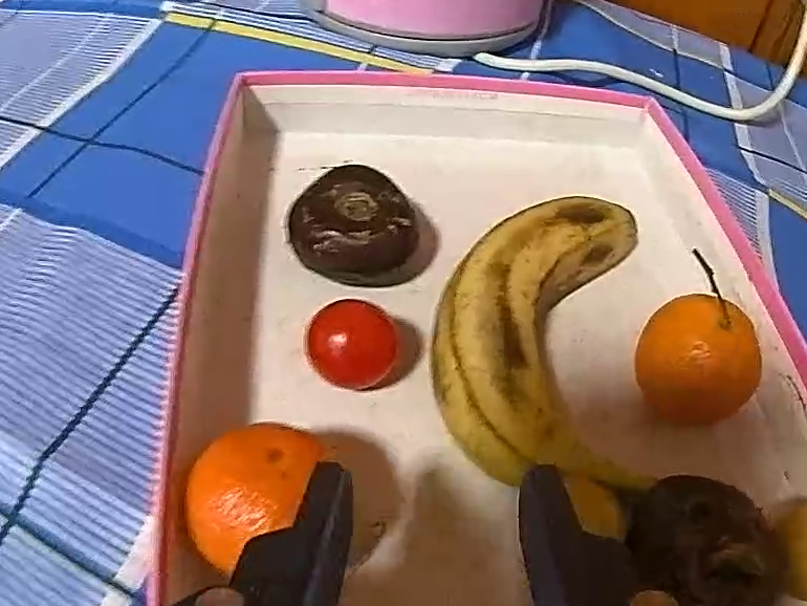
Query: Relative to the pink-rimmed white tray at (213, 252), which way is the small red fruit at (351, 343) in the photo: right or left?
(1) left
(2) right
Result: 2
Query: The banana at (510, 315) stays where it is. Does the pink-rimmed white tray at (213, 252) need to be moved left or right to reach it?
(1) right
(2) left
Result: 1
Query: vertically in the picture, does the pink-rimmed white tray at (213, 252) go down or up to reach the small red fruit at (351, 343)?
(1) down
(2) up
Result: 1
Query: Check this for me: is the small red fruit at (351, 343) narrower than 40 millimetres?
(1) Yes
(2) No
Result: 1
